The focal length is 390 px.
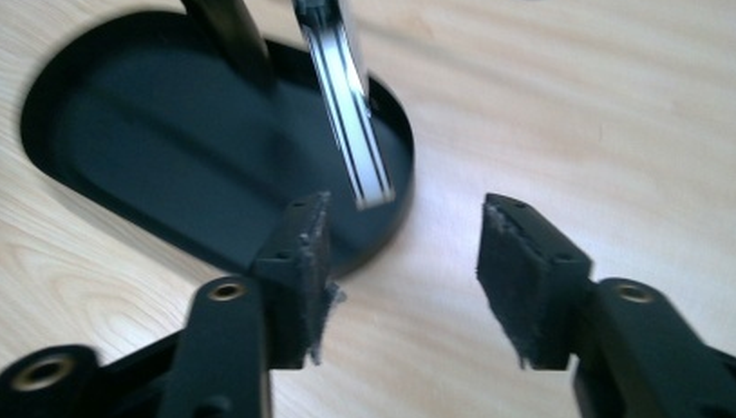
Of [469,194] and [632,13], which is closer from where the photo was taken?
[469,194]

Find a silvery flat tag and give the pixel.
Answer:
(353, 120)

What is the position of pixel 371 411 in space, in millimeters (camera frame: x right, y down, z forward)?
(2, 106, 204)

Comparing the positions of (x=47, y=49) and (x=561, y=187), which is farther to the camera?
(x=47, y=49)

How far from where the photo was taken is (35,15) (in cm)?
37.0

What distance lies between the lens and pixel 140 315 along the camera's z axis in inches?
9.47

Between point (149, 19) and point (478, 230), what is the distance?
0.986ft

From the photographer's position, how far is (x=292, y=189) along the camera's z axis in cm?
26.1

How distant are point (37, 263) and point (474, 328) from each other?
286mm

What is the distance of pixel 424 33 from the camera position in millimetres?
307

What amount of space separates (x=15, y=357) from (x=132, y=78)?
0.21 metres

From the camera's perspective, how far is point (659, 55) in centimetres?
27.4

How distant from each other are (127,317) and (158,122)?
14.4 cm

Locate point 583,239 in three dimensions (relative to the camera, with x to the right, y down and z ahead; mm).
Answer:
(126, 18, 227)

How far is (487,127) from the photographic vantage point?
0.27 meters

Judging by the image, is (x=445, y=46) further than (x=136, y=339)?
Yes

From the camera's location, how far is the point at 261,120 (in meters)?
0.29

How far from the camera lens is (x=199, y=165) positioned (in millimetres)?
278
